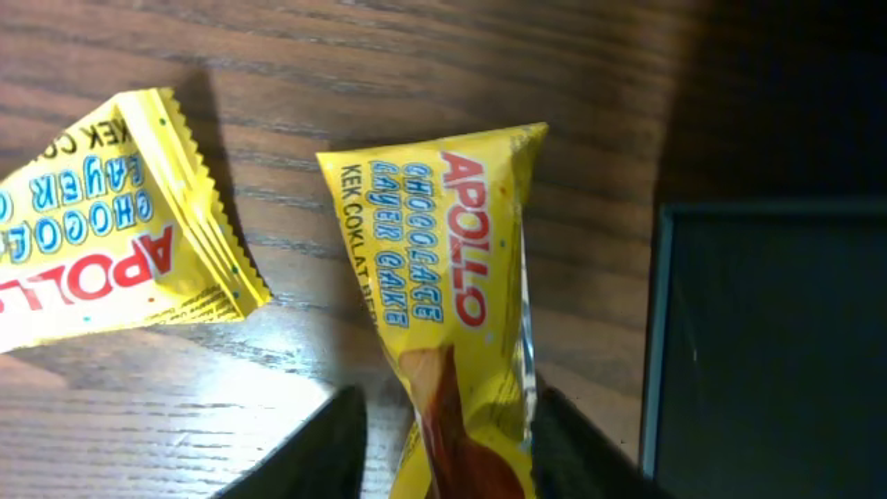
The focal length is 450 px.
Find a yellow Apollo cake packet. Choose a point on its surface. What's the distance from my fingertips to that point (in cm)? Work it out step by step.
Where the fingertips would meet: pixel (442, 409), depth ~ 9.5 cm
Yellow Apollo cake packet: pixel (121, 251), depth ~ 8.8 cm
Forward = object depth - fingertip depth = 8.8 - 9.5 = -0.7 cm
Right of the fingertips ~ -6.3 cm
Down from the fingertips ~ -3.3 cm
Straight-line distance = sqrt(forward**2 + right**2 + down**2) = sqrt((-0.7)**2 + (-6.3)**2 + (-3.3)**2) = 7.1 cm
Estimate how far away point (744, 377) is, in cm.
9.6
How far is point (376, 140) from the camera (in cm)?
11.6
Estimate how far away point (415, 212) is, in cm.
9.7
